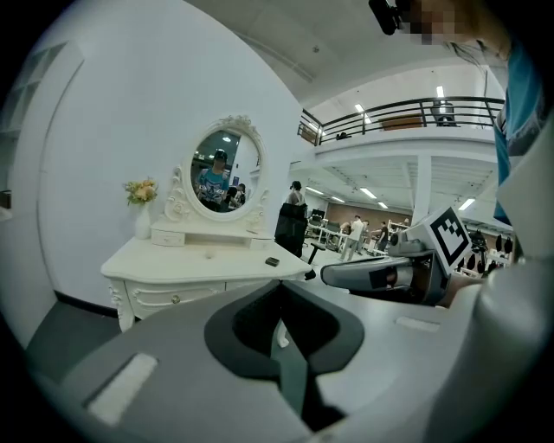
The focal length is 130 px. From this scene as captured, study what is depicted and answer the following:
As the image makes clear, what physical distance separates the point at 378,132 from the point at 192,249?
3207 millimetres

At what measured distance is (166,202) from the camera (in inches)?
23.81

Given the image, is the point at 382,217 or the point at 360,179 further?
the point at 382,217

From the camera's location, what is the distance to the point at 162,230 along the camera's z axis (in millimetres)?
520

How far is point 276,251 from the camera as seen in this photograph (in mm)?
900

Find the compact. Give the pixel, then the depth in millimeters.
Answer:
(273, 261), 680 millimeters

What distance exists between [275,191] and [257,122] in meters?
0.525

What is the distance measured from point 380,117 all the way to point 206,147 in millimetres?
3536

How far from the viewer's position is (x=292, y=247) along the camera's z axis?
5.635 feet

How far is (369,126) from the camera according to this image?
221.0cm

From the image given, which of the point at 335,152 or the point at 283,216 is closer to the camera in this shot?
the point at 283,216

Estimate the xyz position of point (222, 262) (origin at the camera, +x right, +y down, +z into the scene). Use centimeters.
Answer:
(-26.8, 20.2, 57.0)

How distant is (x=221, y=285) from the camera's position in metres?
0.488

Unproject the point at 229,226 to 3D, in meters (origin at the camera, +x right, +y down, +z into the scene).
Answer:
(-0.329, 0.042, 0.842)

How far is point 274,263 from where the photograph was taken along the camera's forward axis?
0.668 meters

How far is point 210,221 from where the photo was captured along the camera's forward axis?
30.33 inches

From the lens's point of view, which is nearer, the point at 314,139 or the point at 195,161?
the point at 195,161

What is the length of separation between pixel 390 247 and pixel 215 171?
89.9 cm
